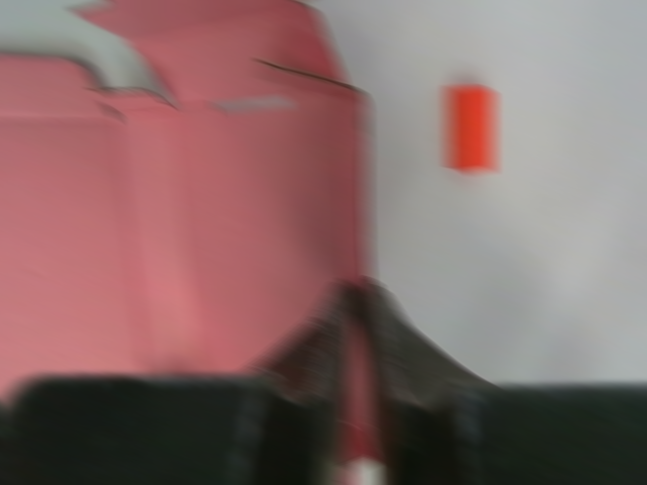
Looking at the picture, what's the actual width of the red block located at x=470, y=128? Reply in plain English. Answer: Edge to edge, the red block located at x=470, y=128 spans 27 mm.
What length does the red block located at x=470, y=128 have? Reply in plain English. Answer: The estimate for the length of the red block located at x=470, y=128 is 51 mm.
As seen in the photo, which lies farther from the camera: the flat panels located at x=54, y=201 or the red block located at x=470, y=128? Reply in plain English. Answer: Depth comparison of the flat panels located at x=54, y=201 and the red block located at x=470, y=128: the farther is the red block.
